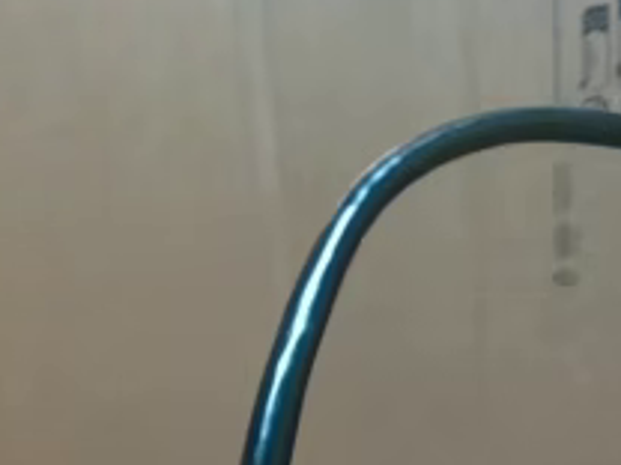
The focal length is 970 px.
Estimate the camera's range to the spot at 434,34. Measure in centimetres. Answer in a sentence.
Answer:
The distance between the lens and the spot at 434,34 is 58.9 cm.
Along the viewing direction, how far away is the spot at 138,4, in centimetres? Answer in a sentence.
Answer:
The spot at 138,4 sits 64.8 cm from the camera.
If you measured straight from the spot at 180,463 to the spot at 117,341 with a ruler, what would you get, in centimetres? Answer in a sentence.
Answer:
From the spot at 180,463 to the spot at 117,341 it is 10.2 cm.
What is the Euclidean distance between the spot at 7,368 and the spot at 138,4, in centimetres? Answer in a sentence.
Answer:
From the spot at 7,368 to the spot at 138,4 it is 29.7 cm.
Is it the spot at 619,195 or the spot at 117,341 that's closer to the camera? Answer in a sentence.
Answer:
Of the spot at 619,195 and the spot at 117,341, the lower depth value goes to the spot at 619,195.
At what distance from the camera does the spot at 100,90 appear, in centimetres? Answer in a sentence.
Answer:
The depth at the spot at 100,90 is 66.9 cm.
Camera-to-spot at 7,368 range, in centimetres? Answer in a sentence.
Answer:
The camera sees the spot at 7,368 at a depth of 73.8 cm.
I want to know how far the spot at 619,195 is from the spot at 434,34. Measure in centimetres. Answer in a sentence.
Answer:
The 3D distance between the spot at 619,195 and the spot at 434,34 comes to 14.2 cm.
